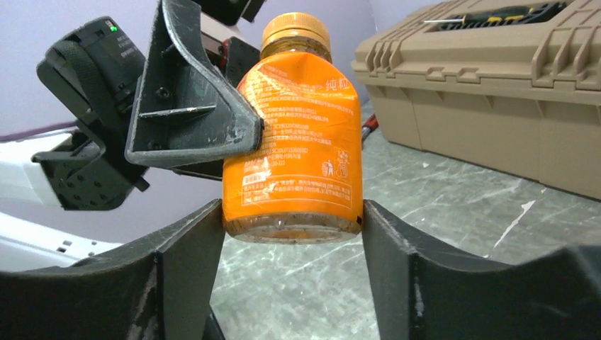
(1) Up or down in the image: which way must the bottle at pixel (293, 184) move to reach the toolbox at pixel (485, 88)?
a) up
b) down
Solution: a
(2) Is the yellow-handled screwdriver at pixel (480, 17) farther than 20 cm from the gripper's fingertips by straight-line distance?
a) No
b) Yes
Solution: b
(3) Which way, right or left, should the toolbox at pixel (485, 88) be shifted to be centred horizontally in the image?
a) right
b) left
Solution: b
